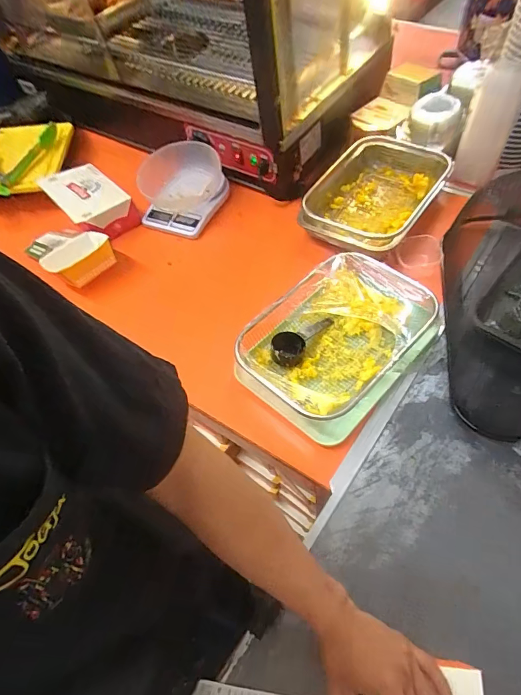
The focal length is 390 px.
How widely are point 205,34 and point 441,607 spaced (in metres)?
1.333

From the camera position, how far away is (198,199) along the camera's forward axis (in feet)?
2.840

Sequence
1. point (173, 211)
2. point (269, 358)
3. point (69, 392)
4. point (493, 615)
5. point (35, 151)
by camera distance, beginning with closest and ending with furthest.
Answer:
point (69, 392)
point (493, 615)
point (269, 358)
point (173, 211)
point (35, 151)

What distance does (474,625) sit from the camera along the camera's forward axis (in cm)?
38.9

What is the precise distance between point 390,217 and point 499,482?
1.865ft

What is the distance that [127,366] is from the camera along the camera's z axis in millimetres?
309

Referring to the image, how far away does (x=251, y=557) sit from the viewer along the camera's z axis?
35.0 cm

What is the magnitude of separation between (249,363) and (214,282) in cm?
35.9

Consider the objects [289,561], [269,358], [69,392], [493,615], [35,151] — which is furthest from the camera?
[35,151]

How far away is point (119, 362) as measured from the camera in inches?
11.91

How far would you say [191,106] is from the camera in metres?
0.915

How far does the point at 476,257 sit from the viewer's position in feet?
2.401

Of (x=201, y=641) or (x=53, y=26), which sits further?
(x=53, y=26)

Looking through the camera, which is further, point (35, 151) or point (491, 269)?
point (35, 151)

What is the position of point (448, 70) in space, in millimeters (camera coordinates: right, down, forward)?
(522, -742, 1128)

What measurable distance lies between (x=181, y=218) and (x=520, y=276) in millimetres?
670

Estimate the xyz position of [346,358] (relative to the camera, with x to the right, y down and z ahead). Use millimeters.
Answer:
(144, 21, 626)

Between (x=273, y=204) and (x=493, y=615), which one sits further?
(x=273, y=204)

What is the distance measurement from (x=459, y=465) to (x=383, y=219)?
1.756 feet

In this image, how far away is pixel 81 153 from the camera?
1.188 m

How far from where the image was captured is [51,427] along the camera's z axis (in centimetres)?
24.9

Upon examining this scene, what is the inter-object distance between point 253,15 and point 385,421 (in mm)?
709

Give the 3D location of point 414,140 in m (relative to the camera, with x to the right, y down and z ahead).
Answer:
(0.338, -0.435, 0.875)
